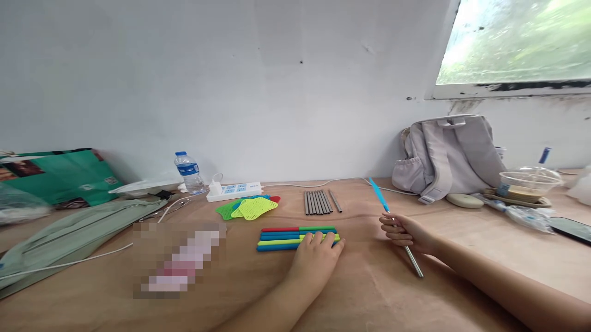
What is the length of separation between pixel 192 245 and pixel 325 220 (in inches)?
12.38

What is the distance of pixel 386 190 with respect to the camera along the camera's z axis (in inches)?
22.69

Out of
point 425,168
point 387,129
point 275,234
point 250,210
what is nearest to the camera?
point 275,234

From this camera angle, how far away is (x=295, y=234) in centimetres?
35.6

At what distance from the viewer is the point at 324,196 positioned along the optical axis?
0.543m

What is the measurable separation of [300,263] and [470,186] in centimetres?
66.0

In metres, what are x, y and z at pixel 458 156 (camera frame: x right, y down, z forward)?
(0.573, -0.053, 0.532)

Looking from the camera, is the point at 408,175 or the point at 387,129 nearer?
the point at 408,175

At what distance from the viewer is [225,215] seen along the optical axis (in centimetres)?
44.8

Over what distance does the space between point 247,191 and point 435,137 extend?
0.745m

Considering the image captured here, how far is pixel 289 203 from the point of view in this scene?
19.65 inches

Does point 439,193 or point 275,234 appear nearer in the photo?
point 275,234

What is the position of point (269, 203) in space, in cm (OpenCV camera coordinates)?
(-9.8, 15.5, 47.2)

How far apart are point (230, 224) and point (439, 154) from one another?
28.90 inches

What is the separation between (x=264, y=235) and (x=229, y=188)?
324 millimetres

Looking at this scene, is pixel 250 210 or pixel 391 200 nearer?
pixel 250 210

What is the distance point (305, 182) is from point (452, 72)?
823 millimetres

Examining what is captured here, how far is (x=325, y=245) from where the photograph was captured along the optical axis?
0.899 feet

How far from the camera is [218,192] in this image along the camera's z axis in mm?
540

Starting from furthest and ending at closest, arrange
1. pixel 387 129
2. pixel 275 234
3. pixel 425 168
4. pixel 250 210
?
pixel 387 129 → pixel 425 168 → pixel 250 210 → pixel 275 234

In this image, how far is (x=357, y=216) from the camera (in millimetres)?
420

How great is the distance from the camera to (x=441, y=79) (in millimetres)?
586

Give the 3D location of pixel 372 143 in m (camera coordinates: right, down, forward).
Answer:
(0.309, -0.137, 0.628)
